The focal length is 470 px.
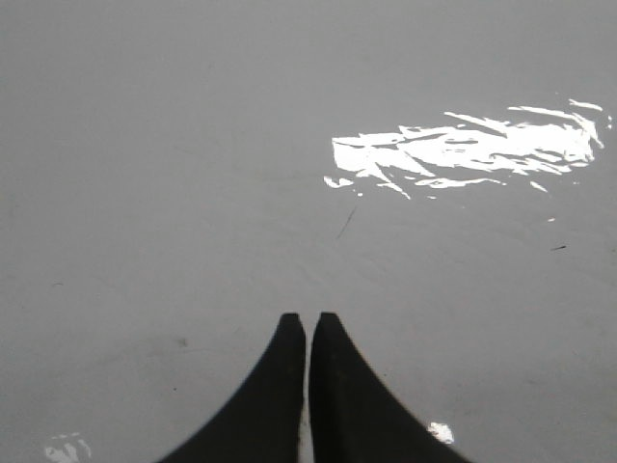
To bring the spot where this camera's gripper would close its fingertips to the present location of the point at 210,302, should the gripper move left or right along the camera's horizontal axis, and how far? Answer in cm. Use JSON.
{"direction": "left", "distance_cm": 4.0}

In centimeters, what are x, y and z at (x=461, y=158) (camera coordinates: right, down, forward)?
(7.0, -2.5, 22.1)

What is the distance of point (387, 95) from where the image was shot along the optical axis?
0.235 meters

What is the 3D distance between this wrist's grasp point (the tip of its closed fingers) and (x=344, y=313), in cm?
7.8

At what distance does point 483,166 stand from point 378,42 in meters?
0.084

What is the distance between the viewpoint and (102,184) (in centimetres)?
21.7

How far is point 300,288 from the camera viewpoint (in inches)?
7.74

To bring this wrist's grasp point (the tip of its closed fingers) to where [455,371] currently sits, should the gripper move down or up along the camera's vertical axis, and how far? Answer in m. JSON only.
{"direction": "down", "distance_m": 0.028}

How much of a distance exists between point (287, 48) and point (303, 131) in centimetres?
5.0

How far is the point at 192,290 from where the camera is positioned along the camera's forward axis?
197mm

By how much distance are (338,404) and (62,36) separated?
0.815 ft

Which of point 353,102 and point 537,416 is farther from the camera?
point 353,102

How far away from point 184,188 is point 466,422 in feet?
0.488

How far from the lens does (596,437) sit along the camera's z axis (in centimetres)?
17.2

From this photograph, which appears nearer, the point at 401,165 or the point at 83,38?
the point at 401,165

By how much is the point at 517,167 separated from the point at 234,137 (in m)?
0.131

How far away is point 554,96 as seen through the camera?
0.763 ft

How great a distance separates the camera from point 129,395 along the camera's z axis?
0.183 m

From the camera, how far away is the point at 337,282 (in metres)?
0.197

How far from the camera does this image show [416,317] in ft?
0.624

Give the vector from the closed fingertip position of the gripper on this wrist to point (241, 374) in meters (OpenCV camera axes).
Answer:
(-0.026, 0.030, 0.068)

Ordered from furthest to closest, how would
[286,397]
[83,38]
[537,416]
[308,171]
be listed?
[83,38], [308,171], [537,416], [286,397]

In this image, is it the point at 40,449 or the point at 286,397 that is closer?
the point at 286,397

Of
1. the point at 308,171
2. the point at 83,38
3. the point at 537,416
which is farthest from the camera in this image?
the point at 83,38

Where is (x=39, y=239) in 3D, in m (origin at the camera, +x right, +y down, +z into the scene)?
(-0.117, 0.012, 0.208)

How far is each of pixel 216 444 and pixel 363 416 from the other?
0.074ft

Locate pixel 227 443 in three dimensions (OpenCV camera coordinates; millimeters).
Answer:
(-11, 31, 64)
